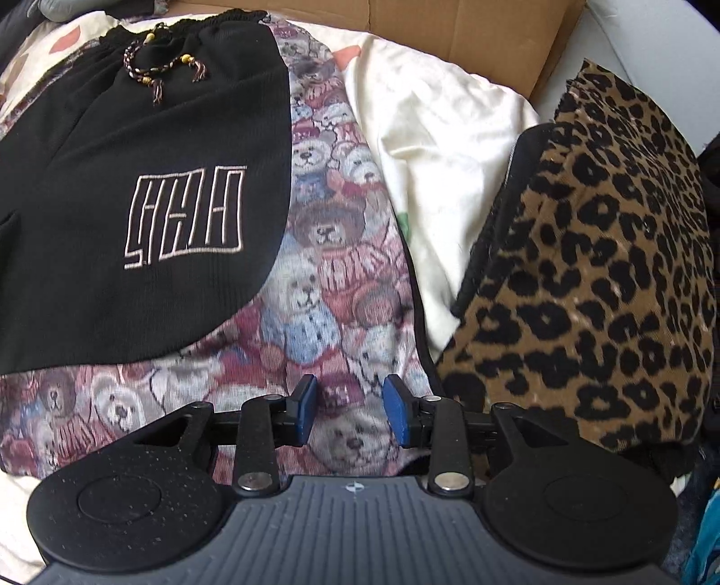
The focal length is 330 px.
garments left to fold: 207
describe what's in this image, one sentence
A black gripper with blue fingertips is over a pile of fabric items, including a black piece with teddy bear print trim and a leopard-print piece, with cardboard at the top.
Q: distance between the folded leopard-print garment @ (598, 269) and the outlined logo @ (189, 216)? Tell me briefly.
About 0.25 m, straight-line.
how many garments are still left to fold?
207 garments
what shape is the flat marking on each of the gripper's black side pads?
Round, roughly circular
